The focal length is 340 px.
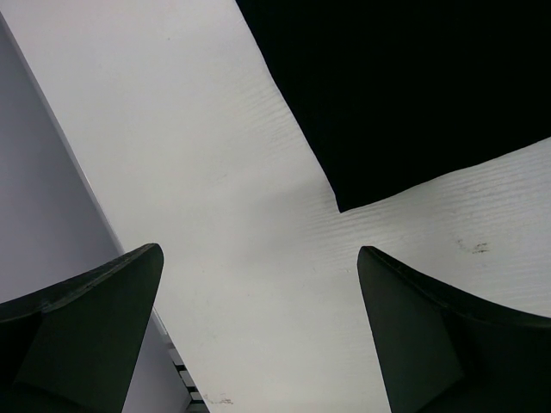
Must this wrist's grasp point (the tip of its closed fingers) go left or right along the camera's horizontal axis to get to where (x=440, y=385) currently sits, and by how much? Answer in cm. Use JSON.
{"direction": "right", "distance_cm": 4.4}

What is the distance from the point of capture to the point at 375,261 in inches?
4.85

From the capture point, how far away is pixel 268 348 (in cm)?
29.6

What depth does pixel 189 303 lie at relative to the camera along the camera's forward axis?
31.4cm

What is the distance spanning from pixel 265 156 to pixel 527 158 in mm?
154

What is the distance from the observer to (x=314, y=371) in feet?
0.931

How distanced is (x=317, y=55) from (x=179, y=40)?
10.1 centimetres

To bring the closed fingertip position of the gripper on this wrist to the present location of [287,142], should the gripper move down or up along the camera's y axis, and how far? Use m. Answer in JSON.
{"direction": "up", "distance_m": 0.064}

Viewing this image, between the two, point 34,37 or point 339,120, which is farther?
point 34,37

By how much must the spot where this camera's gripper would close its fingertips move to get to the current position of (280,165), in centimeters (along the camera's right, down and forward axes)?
(1.1, -4.9, 8.5)

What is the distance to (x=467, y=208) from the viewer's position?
199 mm

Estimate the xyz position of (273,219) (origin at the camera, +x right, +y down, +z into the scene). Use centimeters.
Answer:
(0.1, 0.6, 25.1)

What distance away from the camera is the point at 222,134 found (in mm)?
244

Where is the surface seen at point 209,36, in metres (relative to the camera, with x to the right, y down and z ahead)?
(-0.042, -0.118, 0.224)

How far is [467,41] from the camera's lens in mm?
170

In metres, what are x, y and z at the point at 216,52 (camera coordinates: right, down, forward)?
(-0.038, -0.108, 0.226)

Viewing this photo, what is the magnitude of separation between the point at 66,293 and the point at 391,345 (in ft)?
0.319

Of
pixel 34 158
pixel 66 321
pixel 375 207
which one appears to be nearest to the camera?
pixel 66 321

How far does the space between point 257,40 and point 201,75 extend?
48mm

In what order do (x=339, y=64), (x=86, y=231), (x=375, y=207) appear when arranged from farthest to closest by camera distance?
1. (x=86, y=231)
2. (x=375, y=207)
3. (x=339, y=64)

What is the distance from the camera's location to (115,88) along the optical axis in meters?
0.267

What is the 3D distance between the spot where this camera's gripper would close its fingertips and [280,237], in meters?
0.105

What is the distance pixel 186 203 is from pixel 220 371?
173 mm

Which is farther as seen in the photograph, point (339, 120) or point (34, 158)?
point (34, 158)

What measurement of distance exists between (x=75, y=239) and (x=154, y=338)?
0.137m

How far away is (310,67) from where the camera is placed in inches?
8.04

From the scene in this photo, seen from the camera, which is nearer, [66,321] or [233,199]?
[66,321]
